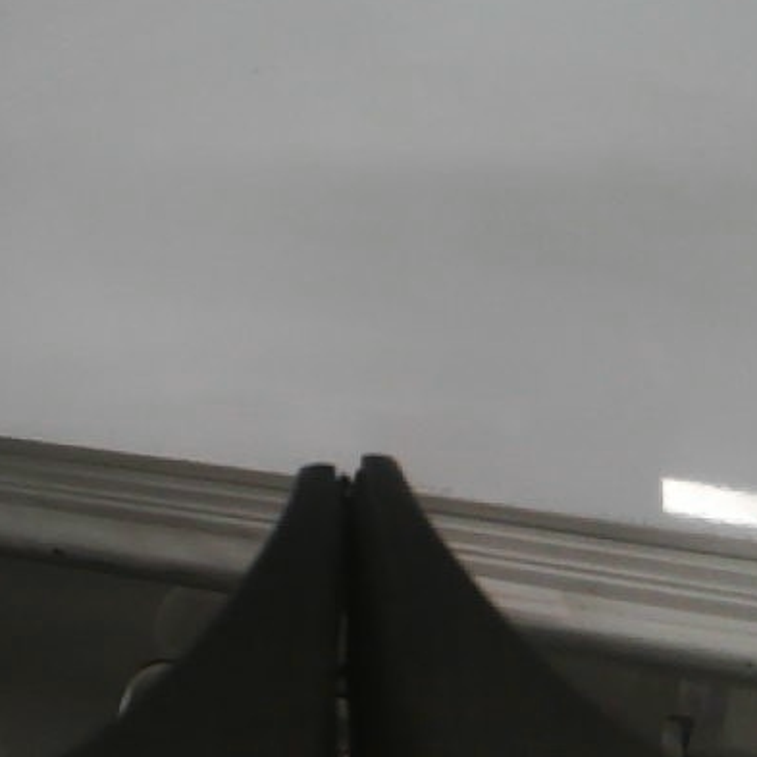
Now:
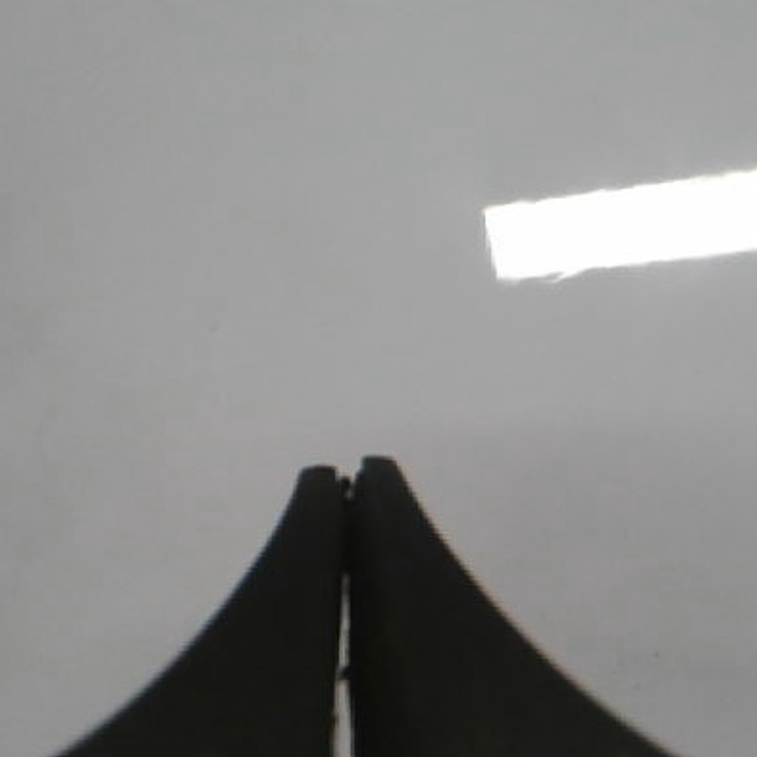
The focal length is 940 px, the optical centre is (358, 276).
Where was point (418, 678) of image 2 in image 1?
on the gripper
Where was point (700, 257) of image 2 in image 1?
out of view
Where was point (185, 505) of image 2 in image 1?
out of view
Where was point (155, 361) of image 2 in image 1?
out of view
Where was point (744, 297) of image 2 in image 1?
out of view
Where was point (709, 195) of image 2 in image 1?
out of view
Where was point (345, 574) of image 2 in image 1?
on the gripper
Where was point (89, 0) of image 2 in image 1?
out of view
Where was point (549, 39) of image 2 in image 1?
out of view
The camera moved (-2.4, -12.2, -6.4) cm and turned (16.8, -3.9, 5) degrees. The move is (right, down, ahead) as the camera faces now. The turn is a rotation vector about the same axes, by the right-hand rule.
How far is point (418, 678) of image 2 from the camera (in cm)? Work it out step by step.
In image 1: it moves with the camera, so can't triangulate
Estimated depth ≈ 7.1 cm
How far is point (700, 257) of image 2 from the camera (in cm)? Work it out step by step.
In image 1: out of view, so can't triangulate
Estimated depth ≈ 27.3 cm
